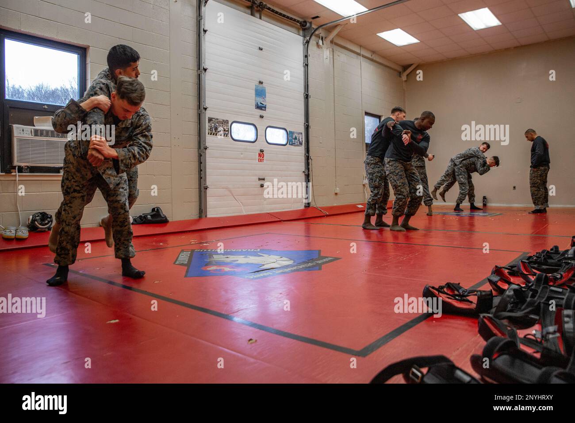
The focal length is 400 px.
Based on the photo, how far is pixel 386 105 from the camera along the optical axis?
12.9 m

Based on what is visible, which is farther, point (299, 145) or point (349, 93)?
point (349, 93)

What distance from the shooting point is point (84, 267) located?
349 cm

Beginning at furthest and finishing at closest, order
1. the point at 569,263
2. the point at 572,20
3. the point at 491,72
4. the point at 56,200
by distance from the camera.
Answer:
the point at 491,72 > the point at 572,20 > the point at 56,200 > the point at 569,263

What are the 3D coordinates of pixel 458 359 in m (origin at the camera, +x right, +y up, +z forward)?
(0.66, -0.57, 1.54)

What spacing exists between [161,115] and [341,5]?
5.07m

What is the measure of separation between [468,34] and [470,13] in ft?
4.17

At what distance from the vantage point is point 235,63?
7.91m

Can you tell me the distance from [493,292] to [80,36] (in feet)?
20.0

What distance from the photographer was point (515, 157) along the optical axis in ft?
38.1

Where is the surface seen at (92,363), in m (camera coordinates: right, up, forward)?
(-0.76, -0.59, 1.55)

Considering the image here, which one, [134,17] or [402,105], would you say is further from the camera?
[402,105]

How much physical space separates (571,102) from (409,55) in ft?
15.4

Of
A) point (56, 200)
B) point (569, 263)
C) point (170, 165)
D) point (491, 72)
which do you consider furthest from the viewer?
point (491, 72)

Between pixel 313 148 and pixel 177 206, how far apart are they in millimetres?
4190

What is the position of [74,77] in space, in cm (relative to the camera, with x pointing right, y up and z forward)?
(-308, 193, 573)

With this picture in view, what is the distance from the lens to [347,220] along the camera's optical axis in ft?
26.1

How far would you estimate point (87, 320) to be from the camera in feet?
6.79

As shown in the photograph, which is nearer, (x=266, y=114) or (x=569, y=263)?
(x=569, y=263)

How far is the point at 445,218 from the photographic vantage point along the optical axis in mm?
7824

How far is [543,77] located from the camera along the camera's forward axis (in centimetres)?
1123

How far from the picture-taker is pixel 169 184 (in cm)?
676
